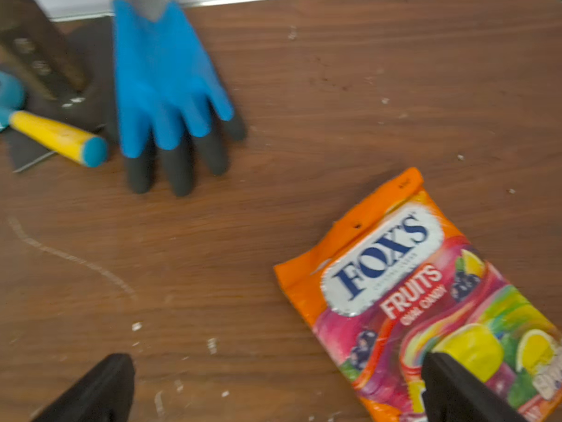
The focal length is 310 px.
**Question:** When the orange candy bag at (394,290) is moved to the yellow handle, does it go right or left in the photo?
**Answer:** left

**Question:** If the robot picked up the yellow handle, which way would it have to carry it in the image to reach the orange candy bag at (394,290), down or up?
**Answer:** down

